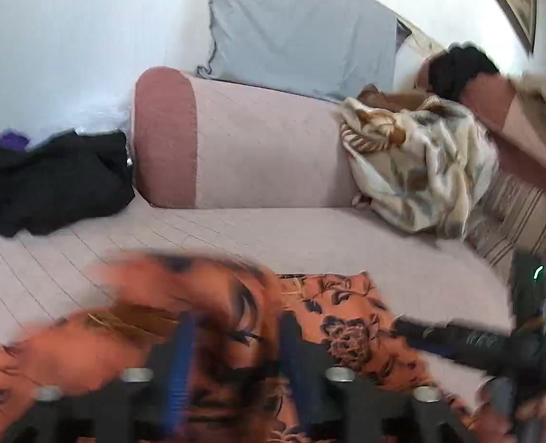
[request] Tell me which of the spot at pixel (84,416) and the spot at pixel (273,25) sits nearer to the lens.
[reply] the spot at pixel (84,416)
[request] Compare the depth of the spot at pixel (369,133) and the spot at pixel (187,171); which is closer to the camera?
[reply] the spot at pixel (187,171)
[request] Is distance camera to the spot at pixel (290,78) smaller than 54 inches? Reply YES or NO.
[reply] YES
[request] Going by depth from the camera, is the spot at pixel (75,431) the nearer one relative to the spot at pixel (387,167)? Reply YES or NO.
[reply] YES
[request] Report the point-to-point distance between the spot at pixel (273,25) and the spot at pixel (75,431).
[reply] 28.5 inches
